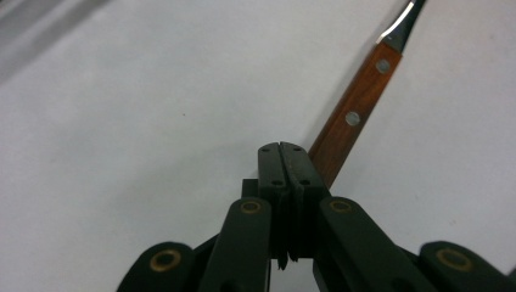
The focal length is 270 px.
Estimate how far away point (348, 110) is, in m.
0.116
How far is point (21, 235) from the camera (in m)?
0.111
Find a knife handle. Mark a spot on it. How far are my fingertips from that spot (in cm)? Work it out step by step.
Where the fingertips would meet: pixel (280, 163), depth: about 11.4 cm
Knife handle: pixel (332, 146), depth: about 11.7 cm
Forward = object depth - fingertip depth = 11.7 - 11.4 = 0.3 cm
Right of the fingertips: about 2.3 cm
Down from the fingertips: about -0.7 cm
Distance = sqrt(forward^2 + right^2 + down^2) = sqrt(0.3^2 + 2.3^2 + (-0.7)^2) = 2.4 cm
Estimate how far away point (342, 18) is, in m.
0.123
